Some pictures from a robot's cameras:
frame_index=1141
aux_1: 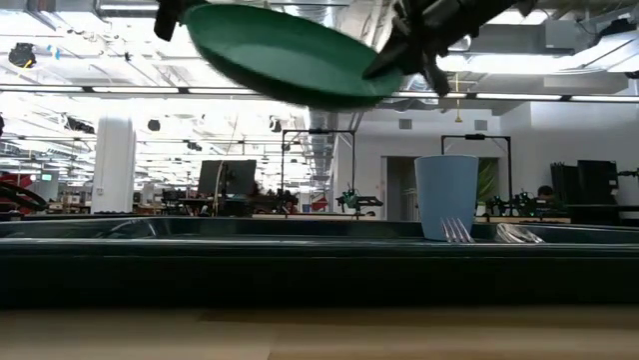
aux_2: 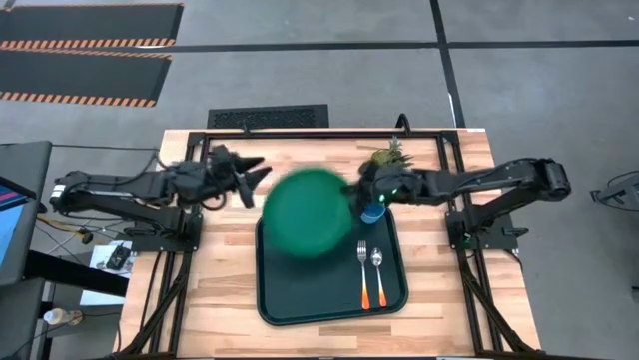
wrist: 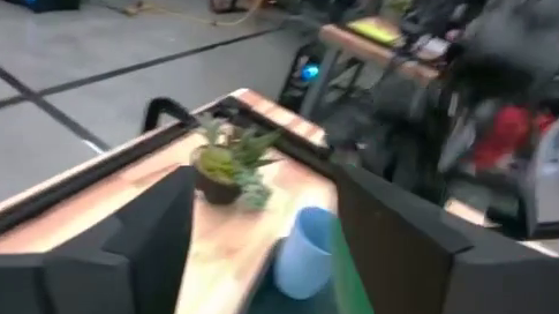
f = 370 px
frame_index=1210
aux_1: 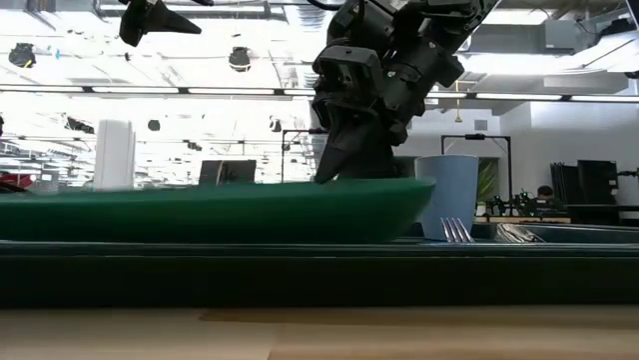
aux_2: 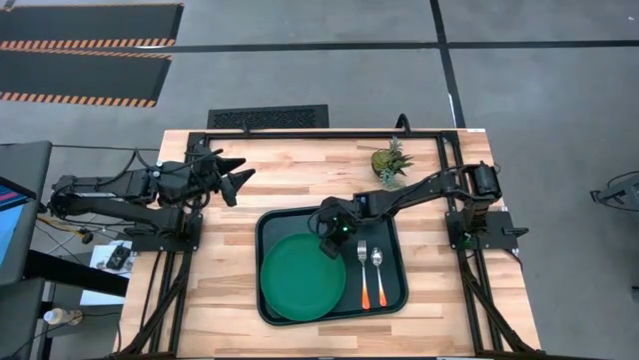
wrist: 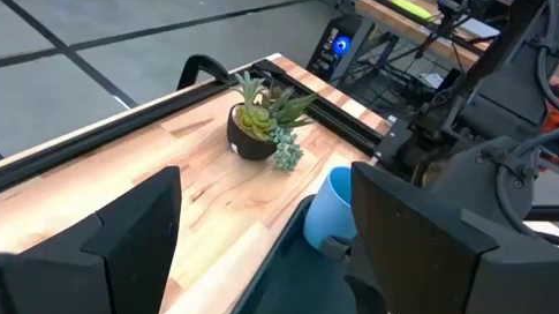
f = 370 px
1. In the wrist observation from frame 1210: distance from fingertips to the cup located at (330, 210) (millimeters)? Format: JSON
{"answer_mm": 390}
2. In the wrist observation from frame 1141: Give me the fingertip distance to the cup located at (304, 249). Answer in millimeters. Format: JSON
{"answer_mm": 361}
